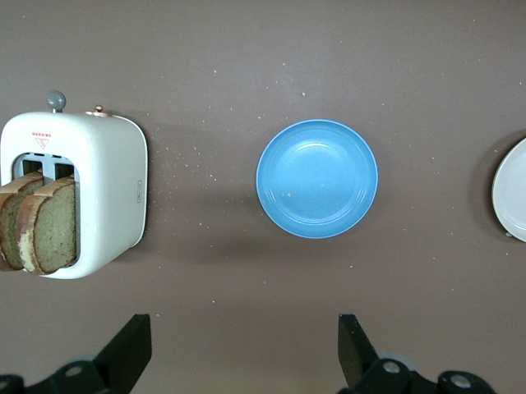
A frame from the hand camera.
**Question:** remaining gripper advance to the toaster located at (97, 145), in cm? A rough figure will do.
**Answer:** 25 centimetres.

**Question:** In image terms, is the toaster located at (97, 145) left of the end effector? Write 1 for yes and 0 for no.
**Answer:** 1

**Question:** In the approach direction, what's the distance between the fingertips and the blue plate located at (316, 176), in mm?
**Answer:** 383 millimetres.

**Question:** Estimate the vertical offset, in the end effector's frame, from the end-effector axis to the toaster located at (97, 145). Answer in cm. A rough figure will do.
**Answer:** Up 11 centimetres.

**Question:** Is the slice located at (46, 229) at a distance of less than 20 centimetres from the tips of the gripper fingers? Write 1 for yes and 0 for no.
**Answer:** 0

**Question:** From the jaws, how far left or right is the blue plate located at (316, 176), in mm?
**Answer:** Right 96 millimetres.

